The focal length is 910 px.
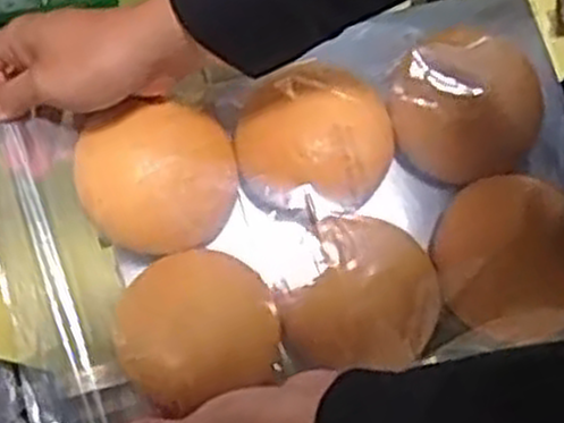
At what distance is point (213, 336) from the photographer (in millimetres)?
514

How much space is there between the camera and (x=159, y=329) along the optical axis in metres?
0.516

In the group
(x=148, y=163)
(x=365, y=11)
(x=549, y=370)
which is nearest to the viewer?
(x=549, y=370)

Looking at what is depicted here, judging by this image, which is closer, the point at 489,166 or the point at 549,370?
the point at 549,370

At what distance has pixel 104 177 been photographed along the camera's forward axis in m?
0.526

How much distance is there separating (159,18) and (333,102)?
12.1cm

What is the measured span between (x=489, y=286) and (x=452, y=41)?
0.524 ft

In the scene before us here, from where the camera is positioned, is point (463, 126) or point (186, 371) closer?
point (186, 371)

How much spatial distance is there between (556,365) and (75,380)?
27.9cm

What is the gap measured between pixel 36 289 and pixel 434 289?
0.233 m

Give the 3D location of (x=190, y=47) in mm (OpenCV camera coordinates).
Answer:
(-50, -90, 499)

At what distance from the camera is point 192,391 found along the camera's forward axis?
1.668 feet

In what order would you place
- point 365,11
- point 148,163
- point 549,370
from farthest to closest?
point 148,163 → point 365,11 → point 549,370

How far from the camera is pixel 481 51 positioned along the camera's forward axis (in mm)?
576

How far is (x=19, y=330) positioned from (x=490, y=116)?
0.316m

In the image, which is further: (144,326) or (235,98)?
(235,98)

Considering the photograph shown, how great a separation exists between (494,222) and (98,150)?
0.781 ft

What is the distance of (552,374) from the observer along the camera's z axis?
1.407ft

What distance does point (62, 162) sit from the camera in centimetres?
56.2

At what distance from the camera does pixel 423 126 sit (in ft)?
1.891

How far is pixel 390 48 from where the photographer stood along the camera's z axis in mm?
619

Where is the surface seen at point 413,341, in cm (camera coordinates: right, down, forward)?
(7.6, 7.6, 52.8)

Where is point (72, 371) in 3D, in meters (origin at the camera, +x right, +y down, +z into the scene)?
(-0.126, 0.096, 0.541)
